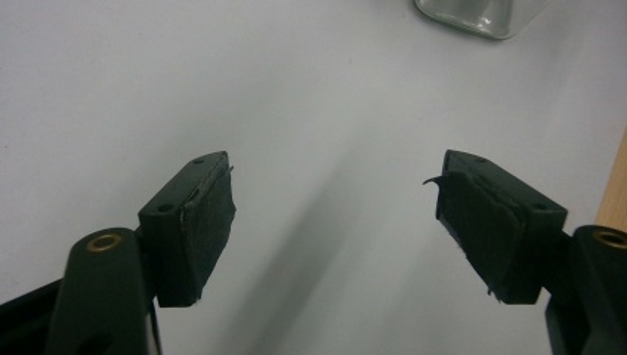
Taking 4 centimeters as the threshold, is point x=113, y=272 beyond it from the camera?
yes
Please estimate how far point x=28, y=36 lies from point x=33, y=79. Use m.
roughly 0.024 meters
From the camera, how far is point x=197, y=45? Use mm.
roughly 168 millimeters
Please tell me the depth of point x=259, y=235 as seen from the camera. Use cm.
roughly 14.6 centimeters
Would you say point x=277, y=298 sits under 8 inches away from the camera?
yes
